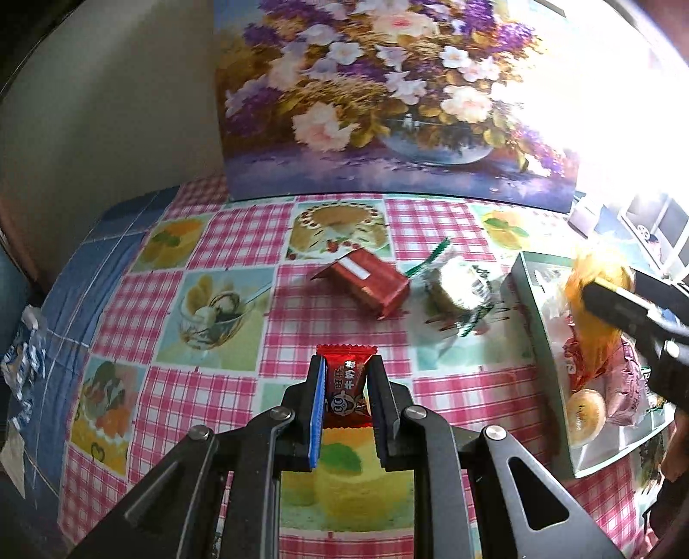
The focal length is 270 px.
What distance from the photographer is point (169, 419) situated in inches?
6.94

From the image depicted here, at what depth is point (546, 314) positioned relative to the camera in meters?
0.22

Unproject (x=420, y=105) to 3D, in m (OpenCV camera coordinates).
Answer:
(0.104, -0.257, 0.278)

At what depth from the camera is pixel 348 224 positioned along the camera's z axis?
31.8cm

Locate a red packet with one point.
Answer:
[366, 286]

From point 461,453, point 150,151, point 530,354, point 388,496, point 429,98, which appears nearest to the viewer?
point 461,453

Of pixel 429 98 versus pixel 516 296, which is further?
pixel 429 98

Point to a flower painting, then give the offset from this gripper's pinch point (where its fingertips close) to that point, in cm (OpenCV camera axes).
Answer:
(388,99), offset (6.0, -29.6, 14.7)

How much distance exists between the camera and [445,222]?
317mm

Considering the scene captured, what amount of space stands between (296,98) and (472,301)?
0.33 meters

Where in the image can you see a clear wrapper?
(457, 286)

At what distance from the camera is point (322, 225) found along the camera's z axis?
319 mm

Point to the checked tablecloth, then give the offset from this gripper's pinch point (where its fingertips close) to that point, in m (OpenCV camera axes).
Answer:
(207, 404), offset (-0.114, 0.057, 0.057)

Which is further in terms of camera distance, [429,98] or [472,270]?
[429,98]

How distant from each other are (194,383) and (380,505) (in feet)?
0.60

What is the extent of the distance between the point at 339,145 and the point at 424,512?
0.38m

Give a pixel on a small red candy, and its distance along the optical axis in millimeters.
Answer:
(347, 389), 108 millimeters

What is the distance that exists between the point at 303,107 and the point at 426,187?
210mm

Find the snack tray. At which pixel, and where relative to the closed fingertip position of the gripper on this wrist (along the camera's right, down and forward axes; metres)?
[532, 297], offset (0.180, -0.033, 0.075)

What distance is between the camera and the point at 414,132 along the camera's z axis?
0.30 meters

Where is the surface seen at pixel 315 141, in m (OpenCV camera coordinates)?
(-0.038, -0.212, 0.319)

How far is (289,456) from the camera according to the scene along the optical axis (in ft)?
0.20

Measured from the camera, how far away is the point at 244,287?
264 millimetres
